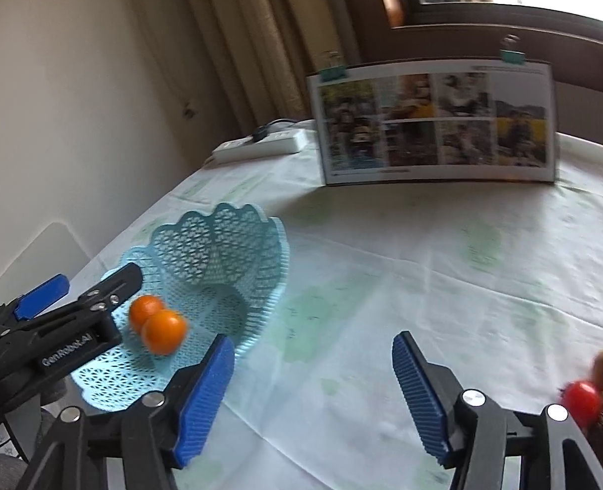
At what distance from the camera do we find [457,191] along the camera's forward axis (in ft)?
0.981

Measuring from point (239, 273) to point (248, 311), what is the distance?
4.5 centimetres

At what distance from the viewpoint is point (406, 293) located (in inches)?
8.75

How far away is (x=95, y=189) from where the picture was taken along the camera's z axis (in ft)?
2.170

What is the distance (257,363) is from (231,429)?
0.176 feet

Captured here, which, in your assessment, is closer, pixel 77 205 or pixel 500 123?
pixel 500 123

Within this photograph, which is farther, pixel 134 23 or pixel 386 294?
pixel 134 23

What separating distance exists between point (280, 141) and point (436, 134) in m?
0.277

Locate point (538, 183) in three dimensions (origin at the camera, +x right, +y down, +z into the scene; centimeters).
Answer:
(26.8, -7.4, 26.8)

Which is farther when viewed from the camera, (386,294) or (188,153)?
(188,153)

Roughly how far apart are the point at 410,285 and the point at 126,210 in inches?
30.57

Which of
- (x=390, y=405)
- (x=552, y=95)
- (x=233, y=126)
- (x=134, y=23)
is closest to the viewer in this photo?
(x=390, y=405)

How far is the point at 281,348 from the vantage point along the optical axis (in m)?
0.218

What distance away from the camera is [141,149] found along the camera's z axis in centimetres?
73.1

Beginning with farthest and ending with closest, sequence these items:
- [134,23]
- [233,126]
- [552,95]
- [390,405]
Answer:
1. [233,126]
2. [134,23]
3. [552,95]
4. [390,405]

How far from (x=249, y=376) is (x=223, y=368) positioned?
115mm

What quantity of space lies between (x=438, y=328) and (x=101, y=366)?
0.273 meters

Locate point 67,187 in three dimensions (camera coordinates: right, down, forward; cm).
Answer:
(-59.2, -15.1, 60.1)

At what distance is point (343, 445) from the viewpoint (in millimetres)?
150

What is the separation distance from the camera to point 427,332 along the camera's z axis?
191mm

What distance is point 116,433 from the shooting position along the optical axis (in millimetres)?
60

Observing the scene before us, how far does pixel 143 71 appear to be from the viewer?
2.176 ft

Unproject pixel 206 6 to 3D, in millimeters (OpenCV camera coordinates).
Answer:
(-274, -675, 641)
